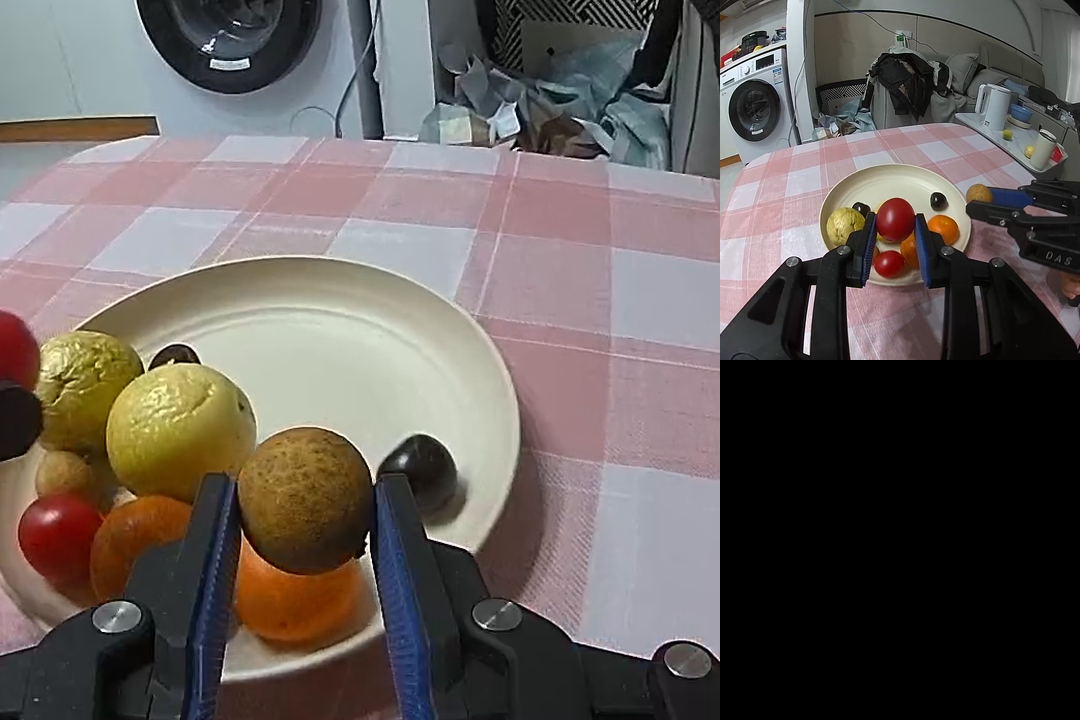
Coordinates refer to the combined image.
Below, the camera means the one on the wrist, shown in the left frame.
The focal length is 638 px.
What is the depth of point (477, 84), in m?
1.248
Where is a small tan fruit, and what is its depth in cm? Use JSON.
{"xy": [72, 472], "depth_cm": 21.1}
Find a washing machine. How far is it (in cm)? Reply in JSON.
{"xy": [229, 4], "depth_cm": 141.6}
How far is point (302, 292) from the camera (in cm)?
29.0
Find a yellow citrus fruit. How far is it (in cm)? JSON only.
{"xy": [180, 413], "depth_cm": 19.3}
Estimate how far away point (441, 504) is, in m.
0.198
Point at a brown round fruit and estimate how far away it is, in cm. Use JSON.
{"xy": [304, 498], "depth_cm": 10.9}
